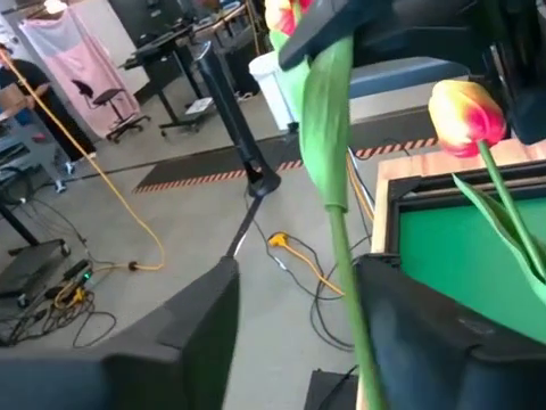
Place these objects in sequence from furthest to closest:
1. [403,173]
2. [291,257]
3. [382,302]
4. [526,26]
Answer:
1. [291,257]
2. [403,173]
3. [526,26]
4. [382,302]

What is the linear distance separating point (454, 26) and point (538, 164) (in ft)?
1.91

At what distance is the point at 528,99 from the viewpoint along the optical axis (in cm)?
14.8

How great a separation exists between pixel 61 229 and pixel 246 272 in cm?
212.0

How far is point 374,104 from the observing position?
109.95 inches

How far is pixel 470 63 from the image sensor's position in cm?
15.0

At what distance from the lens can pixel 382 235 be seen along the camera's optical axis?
1.973 feet

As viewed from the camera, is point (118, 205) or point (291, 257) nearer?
point (291, 257)

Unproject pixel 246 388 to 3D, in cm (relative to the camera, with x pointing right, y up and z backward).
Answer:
(-10.5, -71.6, -142.1)

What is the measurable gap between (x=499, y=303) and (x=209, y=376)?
49.1cm

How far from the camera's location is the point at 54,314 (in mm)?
2271

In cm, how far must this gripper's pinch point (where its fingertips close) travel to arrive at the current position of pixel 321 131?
5.0

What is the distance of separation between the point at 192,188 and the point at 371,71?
2.29 m

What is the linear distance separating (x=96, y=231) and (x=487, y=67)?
10.550 ft

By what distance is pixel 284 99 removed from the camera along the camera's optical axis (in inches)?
112.90

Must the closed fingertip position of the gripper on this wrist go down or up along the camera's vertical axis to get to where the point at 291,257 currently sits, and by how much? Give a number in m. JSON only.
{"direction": "down", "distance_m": 0.253}

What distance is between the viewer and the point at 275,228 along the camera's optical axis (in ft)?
7.08

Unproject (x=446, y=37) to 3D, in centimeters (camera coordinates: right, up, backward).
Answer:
(6.5, 6.3, -14.0)

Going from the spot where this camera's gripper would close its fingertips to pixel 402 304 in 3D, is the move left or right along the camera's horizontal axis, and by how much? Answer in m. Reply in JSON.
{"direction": "right", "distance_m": 0.019}

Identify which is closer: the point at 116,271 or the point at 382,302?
the point at 382,302

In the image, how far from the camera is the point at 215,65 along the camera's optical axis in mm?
2116

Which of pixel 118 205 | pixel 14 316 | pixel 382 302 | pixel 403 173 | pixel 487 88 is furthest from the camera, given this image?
pixel 118 205

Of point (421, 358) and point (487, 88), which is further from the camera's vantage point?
point (487, 88)

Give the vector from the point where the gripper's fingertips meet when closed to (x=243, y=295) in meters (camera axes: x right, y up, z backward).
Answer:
(-0.153, -0.428, -1.712)

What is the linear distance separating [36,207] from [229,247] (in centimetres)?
255.4

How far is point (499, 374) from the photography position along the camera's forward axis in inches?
2.01

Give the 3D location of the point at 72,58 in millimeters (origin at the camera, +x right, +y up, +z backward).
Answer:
(-2345, 1705, -4240)
